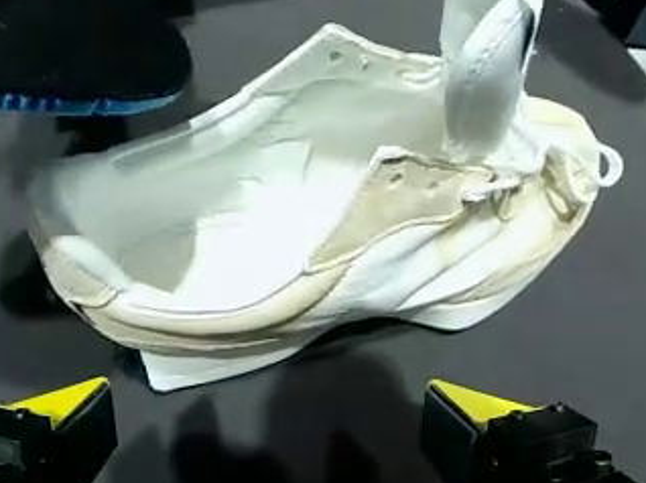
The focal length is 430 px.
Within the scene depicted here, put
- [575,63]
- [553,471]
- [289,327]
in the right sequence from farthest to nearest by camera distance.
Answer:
[575,63]
[289,327]
[553,471]

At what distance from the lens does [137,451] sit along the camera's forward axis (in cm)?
18.0

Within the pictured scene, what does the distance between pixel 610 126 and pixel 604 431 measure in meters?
0.239

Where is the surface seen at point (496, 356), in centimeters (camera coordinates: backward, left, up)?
(-21.2, -9.4, -6.1)

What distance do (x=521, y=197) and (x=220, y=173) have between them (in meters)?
0.133

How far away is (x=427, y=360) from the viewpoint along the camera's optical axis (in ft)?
0.689

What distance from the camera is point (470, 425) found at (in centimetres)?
8.6

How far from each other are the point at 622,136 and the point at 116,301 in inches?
14.72

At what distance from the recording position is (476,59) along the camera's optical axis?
3.85 inches

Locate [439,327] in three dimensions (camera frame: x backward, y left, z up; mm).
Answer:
(-217, -62, -45)

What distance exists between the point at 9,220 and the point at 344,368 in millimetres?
229

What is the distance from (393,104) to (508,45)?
0.087 m

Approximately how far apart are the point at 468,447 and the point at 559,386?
0.160 metres

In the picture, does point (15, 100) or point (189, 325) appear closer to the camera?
point (15, 100)

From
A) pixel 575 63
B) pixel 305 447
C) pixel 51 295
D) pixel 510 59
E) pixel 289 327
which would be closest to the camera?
pixel 510 59

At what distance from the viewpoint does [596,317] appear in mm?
224

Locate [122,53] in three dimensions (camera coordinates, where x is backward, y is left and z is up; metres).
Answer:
(-0.092, 0.050, 0.048)

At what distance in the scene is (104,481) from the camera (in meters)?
0.170

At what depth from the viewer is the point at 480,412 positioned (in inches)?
3.47

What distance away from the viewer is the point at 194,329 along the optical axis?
5.13 inches

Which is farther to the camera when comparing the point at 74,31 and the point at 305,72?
the point at 305,72

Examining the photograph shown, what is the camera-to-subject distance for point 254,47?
299 millimetres

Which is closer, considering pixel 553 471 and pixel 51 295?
pixel 553 471
